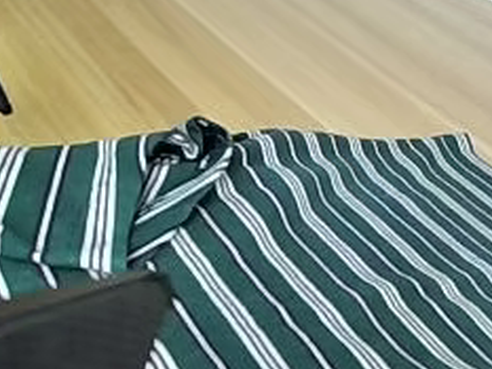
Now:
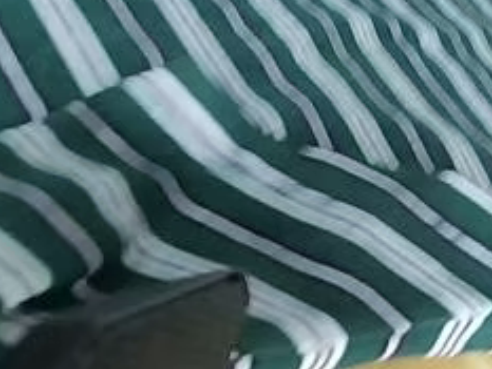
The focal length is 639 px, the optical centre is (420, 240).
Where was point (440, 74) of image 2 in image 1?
[459, 318]
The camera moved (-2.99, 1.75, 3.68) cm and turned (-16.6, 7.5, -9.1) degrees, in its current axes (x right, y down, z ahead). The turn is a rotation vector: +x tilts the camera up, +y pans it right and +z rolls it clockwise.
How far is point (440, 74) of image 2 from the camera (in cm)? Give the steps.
In image 1: (459, 318)
Lens distortion: small
Without the rotation = (459, 318) rotated by (16.6, -7.5, 9.1) degrees = (377, 130)
Parallax in x = 377 - 440 = -63 px
Pixels from centre = 377 - 420 = -43 px
Depth = (focal length * move right - pixels from centre * move ahead) / parallax = (639 * (-2.99) - (-43) * 3.68) / (-63) = (-1910.61 - (-158.24)) / (-63) = -1752.37 / (-63) = 27.8 cm
